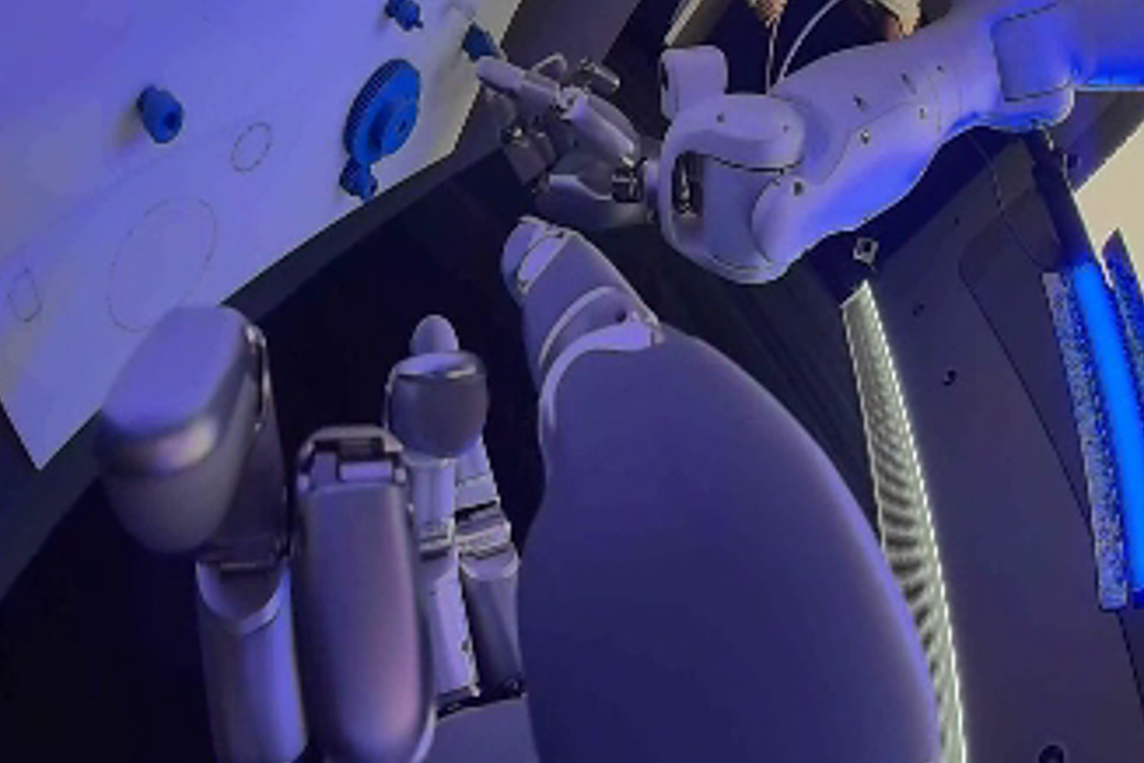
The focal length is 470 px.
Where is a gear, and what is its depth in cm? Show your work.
Location: (383, 113)
Endpoints: (346, 189), (409, 64)
Size in pixels = √((409 - 346)² + (189 - 64)²) = 140 px
Actual size ≈ 7.5 cm
Distance = focal length × actual size / size in pixels = 470 × 7.5 / 140 = 25.2 cm
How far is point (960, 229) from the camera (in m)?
2.21
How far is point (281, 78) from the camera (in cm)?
17.0
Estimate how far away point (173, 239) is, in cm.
16.5
